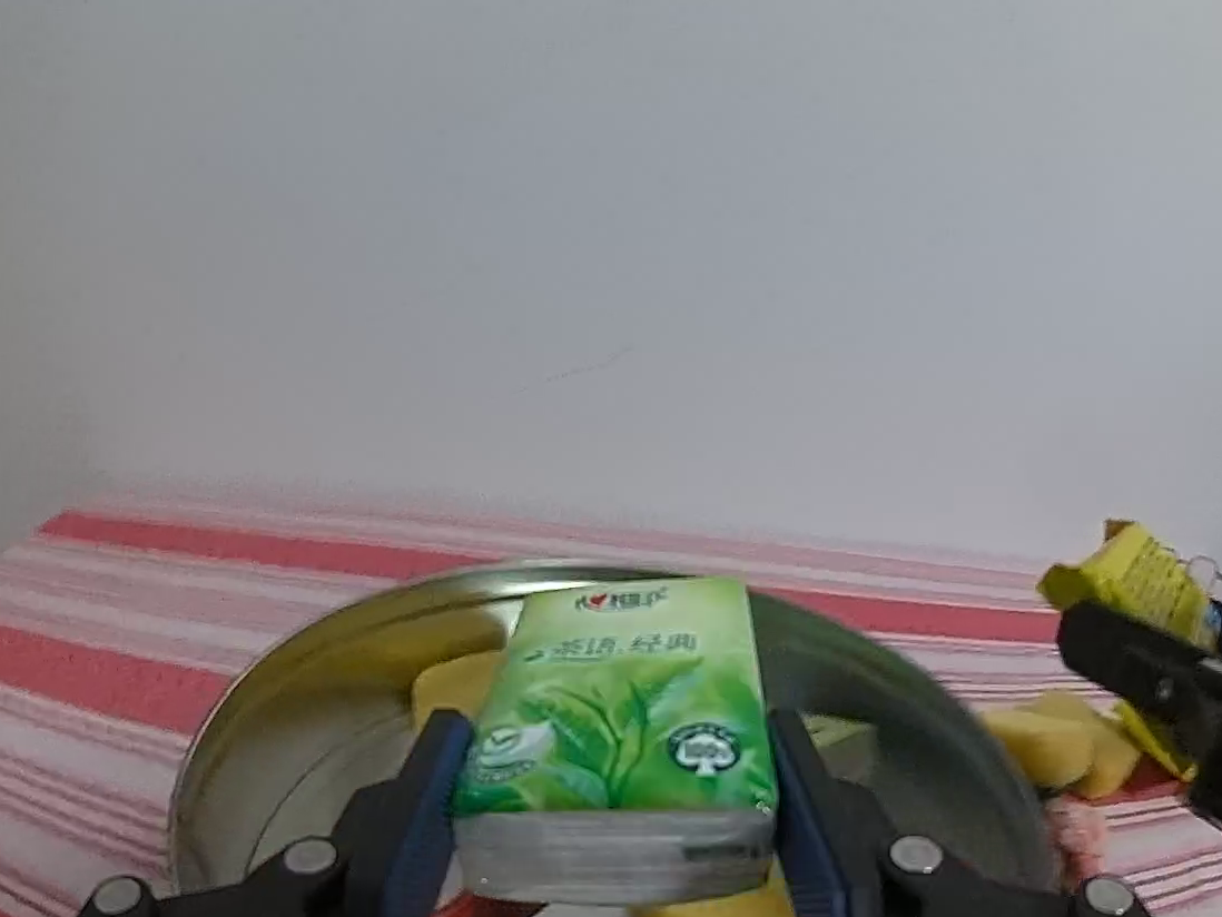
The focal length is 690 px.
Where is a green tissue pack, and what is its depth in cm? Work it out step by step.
Position in the image: (618, 773)
Opposite edges: (467, 757), (767, 732)
Span in pixels = sqrt((767 - 467)**2 + (757 - 732)**2) = 301 px
Physical span ~ 5.0 cm
Distance = focal length * physical span / span in pixels = 690 * 5.0 / 301 = 11.5 cm
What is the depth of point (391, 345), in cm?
48.1
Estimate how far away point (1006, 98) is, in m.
0.397
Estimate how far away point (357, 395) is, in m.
0.496
